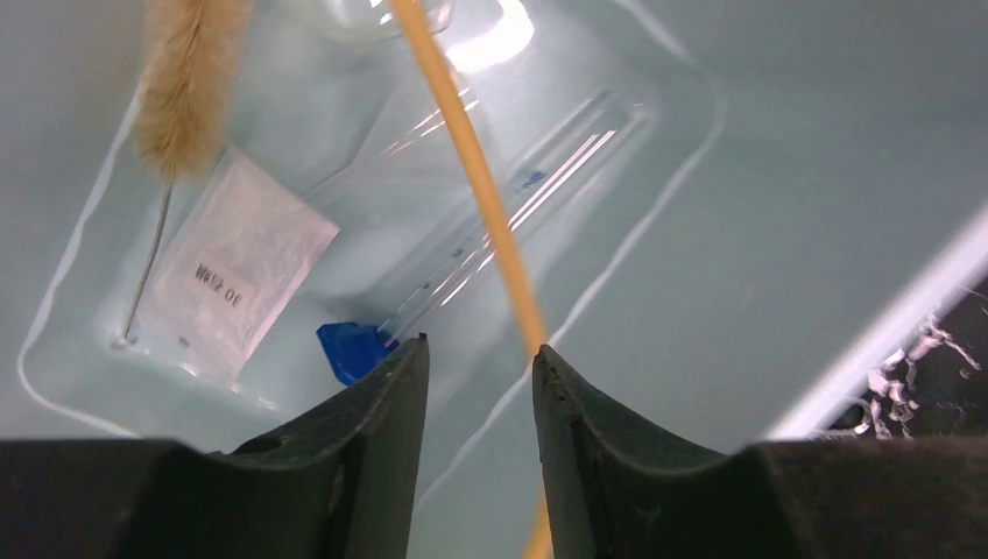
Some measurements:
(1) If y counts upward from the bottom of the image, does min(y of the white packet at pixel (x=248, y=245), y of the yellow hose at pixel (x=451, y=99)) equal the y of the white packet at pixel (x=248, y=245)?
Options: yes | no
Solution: yes
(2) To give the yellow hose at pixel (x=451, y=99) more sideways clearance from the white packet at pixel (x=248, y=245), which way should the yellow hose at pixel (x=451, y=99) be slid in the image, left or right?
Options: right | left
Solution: right
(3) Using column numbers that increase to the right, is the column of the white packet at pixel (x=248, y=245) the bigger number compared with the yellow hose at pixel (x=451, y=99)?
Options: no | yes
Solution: no
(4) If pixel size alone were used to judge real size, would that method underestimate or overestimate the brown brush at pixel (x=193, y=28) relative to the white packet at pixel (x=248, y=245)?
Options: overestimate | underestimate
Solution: overestimate
